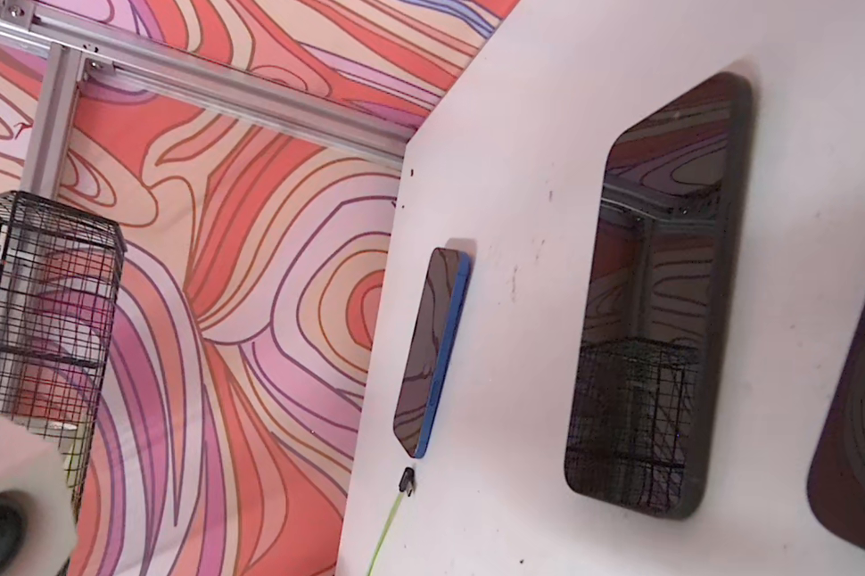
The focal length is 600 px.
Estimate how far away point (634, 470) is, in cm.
22.7
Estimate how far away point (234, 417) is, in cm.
68.1
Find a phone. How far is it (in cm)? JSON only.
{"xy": [650, 296], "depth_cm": 23.5}
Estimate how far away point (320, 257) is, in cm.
71.3
